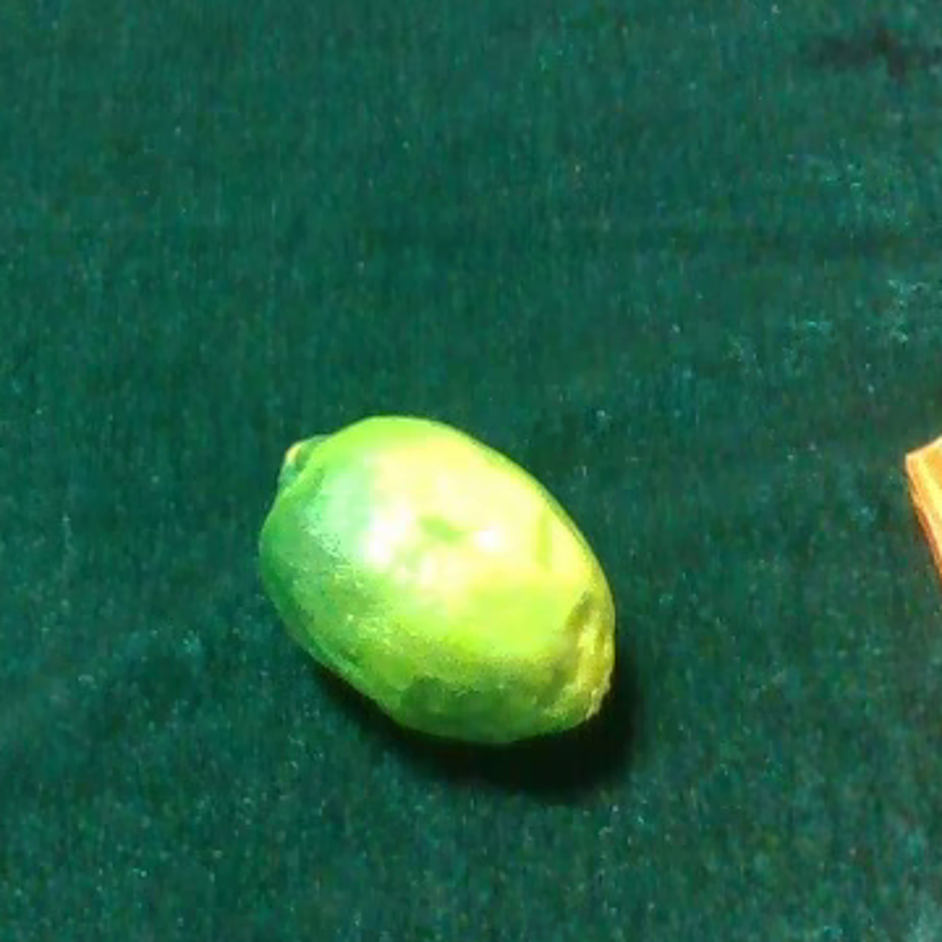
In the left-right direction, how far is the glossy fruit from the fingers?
right by 0.024 meters
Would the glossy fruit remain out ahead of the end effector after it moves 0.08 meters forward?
yes
